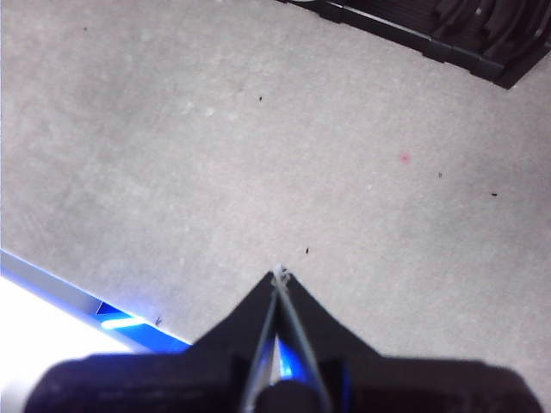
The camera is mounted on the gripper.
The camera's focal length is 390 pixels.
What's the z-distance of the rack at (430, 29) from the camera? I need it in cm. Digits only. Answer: 39
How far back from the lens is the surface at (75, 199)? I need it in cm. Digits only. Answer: 41
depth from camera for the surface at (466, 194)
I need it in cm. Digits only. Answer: 37
